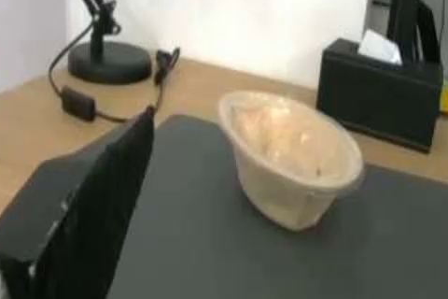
(1) Which lies at a shorter distance from the camera: the black tissue box or the beige bowl?
A) the black tissue box B) the beige bowl
Solution: B
(2) How long is the black tissue box in reality?
A) 42.3 cm B) 91.5 cm C) 197.9 cm D) 19.6 cm
Solution: D
